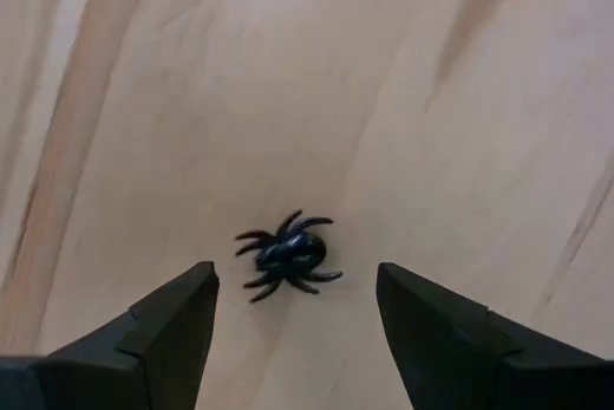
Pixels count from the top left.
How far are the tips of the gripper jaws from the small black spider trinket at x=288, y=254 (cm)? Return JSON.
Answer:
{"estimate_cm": 1.6}
